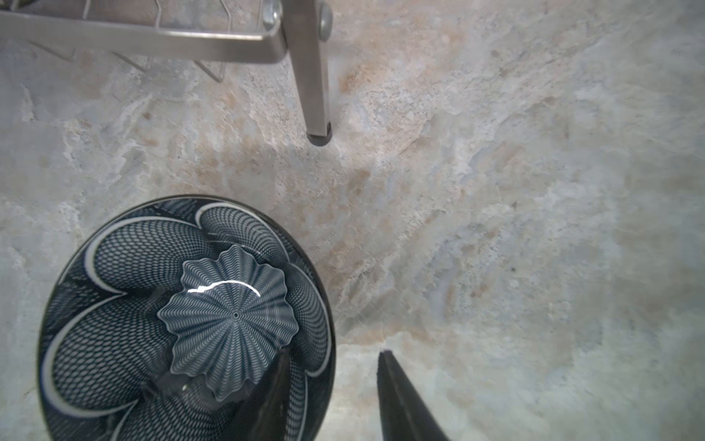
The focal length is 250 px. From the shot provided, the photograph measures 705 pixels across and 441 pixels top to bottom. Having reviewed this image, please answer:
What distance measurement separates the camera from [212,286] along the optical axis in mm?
145

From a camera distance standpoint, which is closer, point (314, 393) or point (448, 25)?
point (314, 393)

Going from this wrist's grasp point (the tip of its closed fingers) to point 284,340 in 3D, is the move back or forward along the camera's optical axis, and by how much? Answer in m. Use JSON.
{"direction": "forward", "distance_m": 0.043}

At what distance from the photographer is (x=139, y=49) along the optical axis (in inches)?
3.20

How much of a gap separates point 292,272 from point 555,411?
0.177 m

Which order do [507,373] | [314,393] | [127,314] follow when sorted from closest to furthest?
[314,393] < [127,314] < [507,373]

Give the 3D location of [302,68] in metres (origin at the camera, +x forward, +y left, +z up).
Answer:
(0.094, 0.012, 0.054)

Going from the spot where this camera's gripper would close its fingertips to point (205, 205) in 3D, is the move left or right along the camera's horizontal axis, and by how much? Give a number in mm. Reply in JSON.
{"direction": "left", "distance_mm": 53}

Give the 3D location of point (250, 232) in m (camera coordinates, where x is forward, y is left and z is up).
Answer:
(0.122, 0.041, -0.005)

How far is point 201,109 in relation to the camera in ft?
0.534

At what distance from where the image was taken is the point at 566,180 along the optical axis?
0.158 meters

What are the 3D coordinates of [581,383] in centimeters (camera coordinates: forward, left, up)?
(15.0, -15.1, -9.3)

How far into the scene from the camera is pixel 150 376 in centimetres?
12.6

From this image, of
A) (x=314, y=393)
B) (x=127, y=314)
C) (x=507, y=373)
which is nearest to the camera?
(x=314, y=393)

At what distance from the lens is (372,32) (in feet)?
0.545

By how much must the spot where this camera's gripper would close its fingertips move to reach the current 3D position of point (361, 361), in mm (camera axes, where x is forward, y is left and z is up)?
(58, -18, -31)

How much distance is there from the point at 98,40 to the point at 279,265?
0.105 m

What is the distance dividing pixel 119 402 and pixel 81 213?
0.115m

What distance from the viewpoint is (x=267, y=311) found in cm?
14.4

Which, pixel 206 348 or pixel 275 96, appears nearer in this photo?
pixel 206 348

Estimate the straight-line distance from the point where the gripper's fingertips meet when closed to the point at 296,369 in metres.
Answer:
0.042

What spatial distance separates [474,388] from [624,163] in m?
0.166

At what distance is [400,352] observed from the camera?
152 mm

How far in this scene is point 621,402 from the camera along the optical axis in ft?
0.488

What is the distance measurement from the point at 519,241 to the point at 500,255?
15 mm

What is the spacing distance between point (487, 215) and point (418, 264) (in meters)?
0.054

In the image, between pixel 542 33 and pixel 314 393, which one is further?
pixel 542 33
